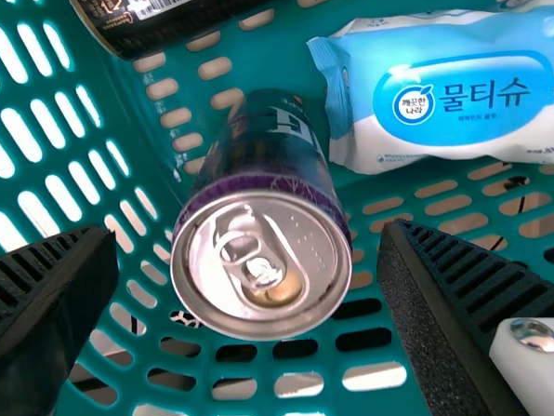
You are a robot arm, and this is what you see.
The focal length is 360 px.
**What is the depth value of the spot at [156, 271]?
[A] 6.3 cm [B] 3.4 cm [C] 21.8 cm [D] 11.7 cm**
C

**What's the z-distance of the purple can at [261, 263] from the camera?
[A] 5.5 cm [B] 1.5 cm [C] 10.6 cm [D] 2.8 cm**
C

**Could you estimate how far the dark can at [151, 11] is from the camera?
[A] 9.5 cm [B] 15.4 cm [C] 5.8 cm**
B

